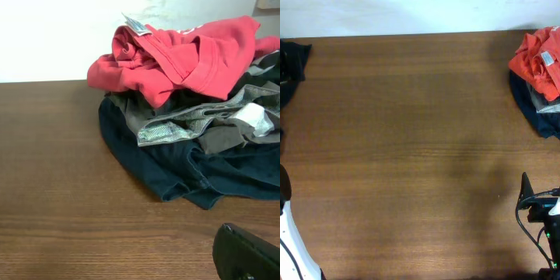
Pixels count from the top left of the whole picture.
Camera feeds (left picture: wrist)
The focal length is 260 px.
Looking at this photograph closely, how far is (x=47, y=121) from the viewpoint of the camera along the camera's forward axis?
44.7 cm

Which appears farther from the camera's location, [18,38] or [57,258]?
[18,38]

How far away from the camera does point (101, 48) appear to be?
0.567 metres

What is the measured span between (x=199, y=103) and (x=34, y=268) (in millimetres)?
252

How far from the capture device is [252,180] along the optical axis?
0.328 m

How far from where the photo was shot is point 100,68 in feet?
1.192

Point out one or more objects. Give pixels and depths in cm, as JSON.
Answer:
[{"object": "grey-patterned garment", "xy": [224, 117], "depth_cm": 31.7}, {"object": "dark navy garment", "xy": [200, 168], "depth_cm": 32.3}]

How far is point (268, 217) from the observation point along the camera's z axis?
12.55 inches

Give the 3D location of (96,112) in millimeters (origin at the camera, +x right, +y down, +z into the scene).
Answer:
(-82, -50, 478)

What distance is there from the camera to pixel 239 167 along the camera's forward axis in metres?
0.340

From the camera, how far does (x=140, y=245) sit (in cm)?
27.0

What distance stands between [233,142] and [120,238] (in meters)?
0.162

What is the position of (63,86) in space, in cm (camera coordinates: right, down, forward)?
(-17.0, -12.0, 56.5)

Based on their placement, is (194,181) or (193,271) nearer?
(193,271)

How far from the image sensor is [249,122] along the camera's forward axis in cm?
31.0

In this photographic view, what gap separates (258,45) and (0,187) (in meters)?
0.378

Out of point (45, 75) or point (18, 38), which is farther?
point (45, 75)

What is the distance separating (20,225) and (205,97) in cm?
25.7
